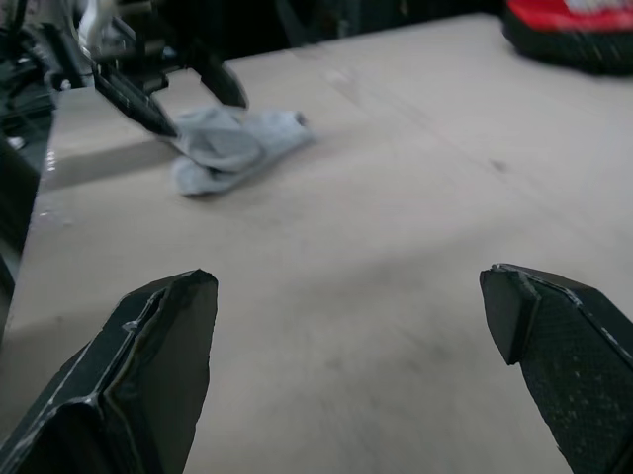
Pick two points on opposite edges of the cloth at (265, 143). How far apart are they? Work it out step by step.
True size: about 12.4 cm
Endpoints: (183, 153), (311, 139)
Size in the image = sqrt((311 - 183)^2 + (153 - 139)^2) = 129 px
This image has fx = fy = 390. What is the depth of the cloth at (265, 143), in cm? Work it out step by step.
Distance = focal length * true size / size in the image = 390 * 12.4 / 129 = 37.5 cm
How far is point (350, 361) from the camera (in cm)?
19.9
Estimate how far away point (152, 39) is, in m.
0.293
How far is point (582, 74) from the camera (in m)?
0.477
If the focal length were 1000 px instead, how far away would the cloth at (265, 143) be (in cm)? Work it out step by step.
Distance = focal length * true size / size in the image = 1000 * 12.4 / 129 = 96.1 cm
